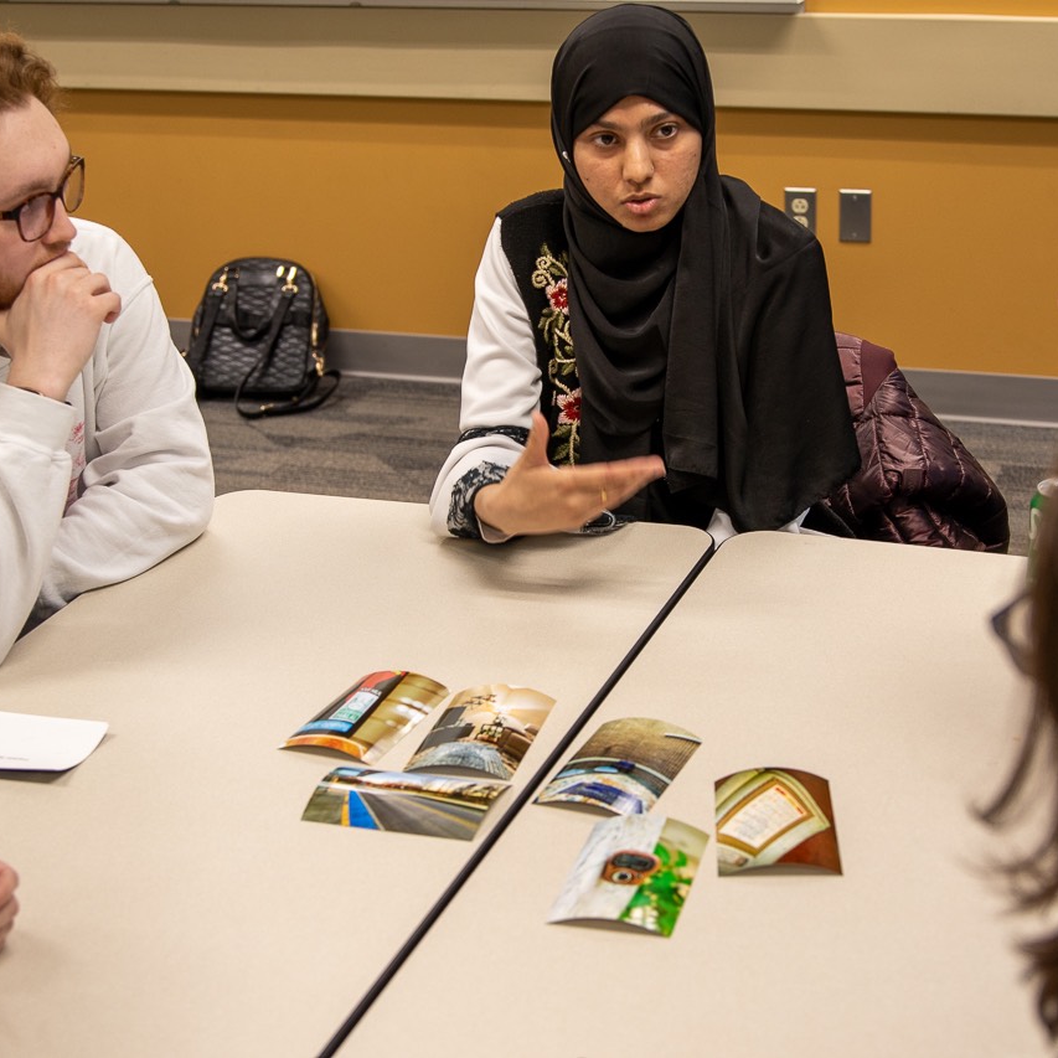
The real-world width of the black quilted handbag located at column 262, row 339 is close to 312 millimetres.
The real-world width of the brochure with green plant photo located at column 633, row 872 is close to 141 millimetres.
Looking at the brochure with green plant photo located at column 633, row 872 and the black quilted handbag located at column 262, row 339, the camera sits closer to the brochure with green plant photo.
